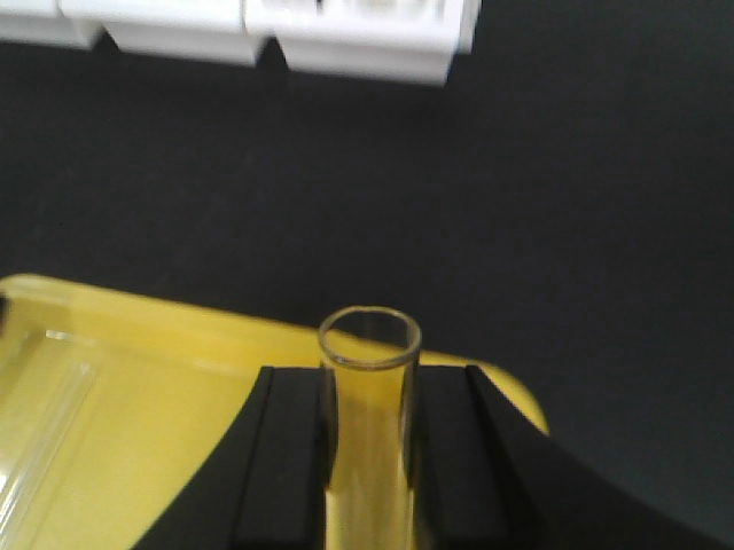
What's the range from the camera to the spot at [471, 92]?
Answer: 42.9 cm
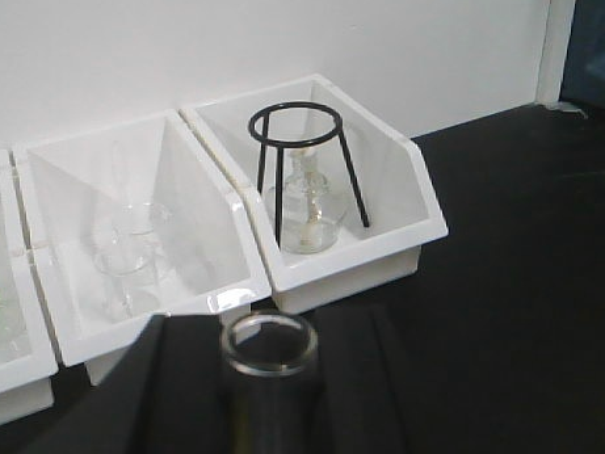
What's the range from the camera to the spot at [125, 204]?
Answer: 64.5 cm
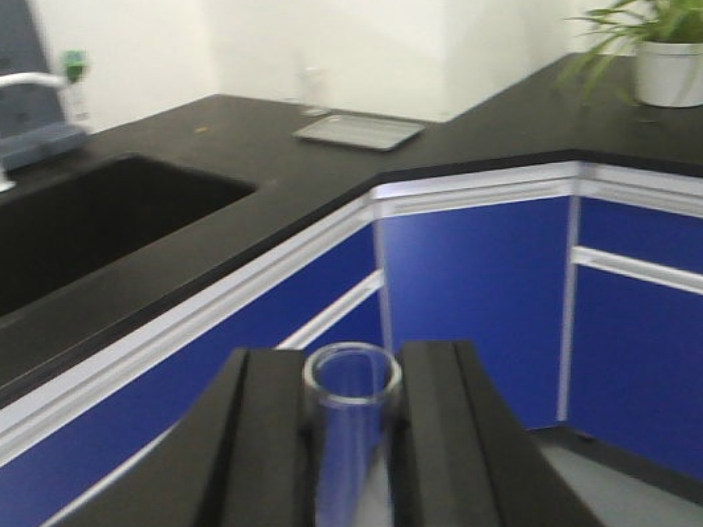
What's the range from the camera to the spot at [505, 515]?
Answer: 7.7 cm
